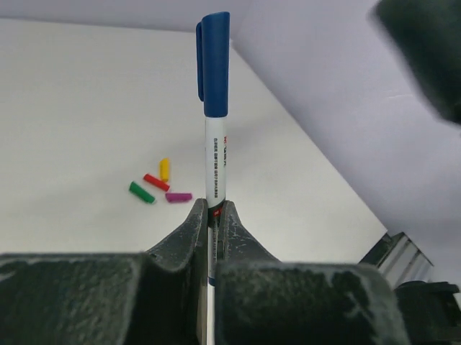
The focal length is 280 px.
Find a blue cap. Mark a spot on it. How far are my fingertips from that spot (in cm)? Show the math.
Where the fingertips would meet: at (232, 209), depth ≈ 14.9 cm
Blue cap: at (212, 30), depth ≈ 11.1 cm
Ahead = object depth − fingertip depth = 11.1 − 14.9 = -3.8 cm
Right of the fingertips ≈ -0.8 cm
Down from the fingertips ≈ -7.6 cm
Distance = √(ahead² + right² + down²) = √((-3.8)² + (-0.8)² + (-7.6)²) = 8.5 cm
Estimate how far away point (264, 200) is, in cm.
52.1
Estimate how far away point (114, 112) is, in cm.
48.6
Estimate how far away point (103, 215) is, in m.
0.372
